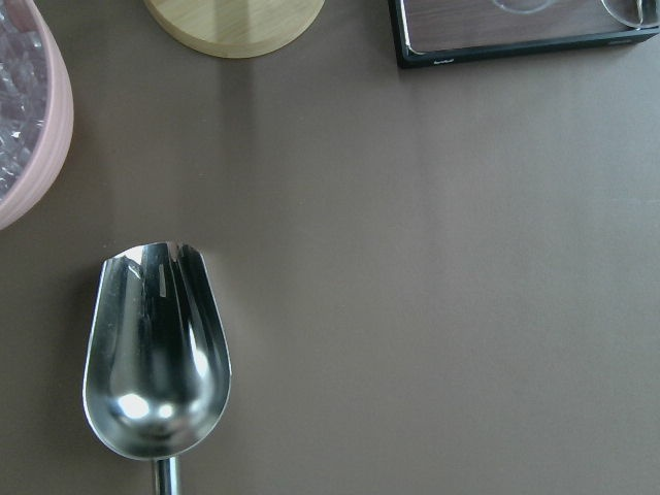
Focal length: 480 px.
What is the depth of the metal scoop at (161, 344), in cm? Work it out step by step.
True span ≈ 14.7 cm
Edges: (146, 459), (175, 243)
Apparent span = √((175 − 146)² + (459 − 243)²) = 218 px
Depth = focal length × true span ÷ apparent span = 480 × 14.7 ÷ 218 = 32.4 cm
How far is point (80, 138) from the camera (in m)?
0.36
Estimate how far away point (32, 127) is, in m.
0.30
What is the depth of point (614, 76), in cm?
39.0
